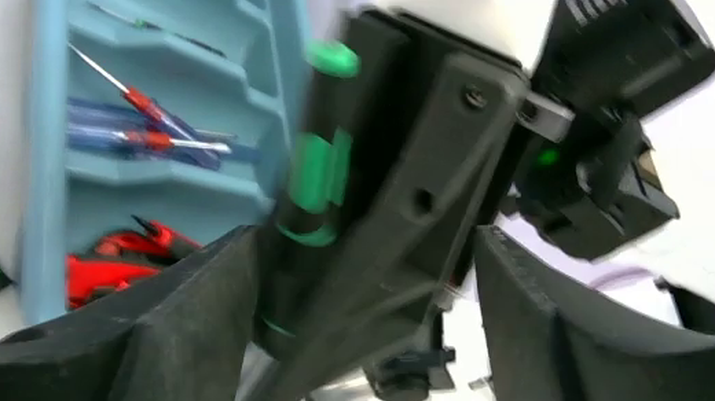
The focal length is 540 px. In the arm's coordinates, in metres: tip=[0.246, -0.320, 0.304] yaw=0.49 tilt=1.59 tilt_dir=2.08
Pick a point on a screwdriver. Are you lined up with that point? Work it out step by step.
Screwdriver: at (171, 125)
Where the gripper would land, going straight down: (327, 252)
Error right in the image ≈ 0.059 m (as if seen from straight overhead; perspective puts the point's pixel left of the landing spot)
Error up in the image ≈ 0.251 m
Image right, in the arm's axes = (cos(yaw), sin(yaw)) = (cos(0.49), sin(0.49)) = (0.882, 0.471)
Image up, in the arm's axes = (-sin(yaw), cos(yaw)) = (-0.471, 0.882)
Move = error right × image right + error up × image up = 0.059 × (0.882, 0.471) + 0.251 × (-0.471, 0.882) = (-0.066, 0.249) m
New position = tip + move = (0.246, -0.320) + (-0.066, 0.249) = (0.180, -0.071) m
Distance to move = √((-0.066)² + 0.249²) = 0.258 m
Lined up (within 0.02 m)? 0.258 ≥ 0.02, so no
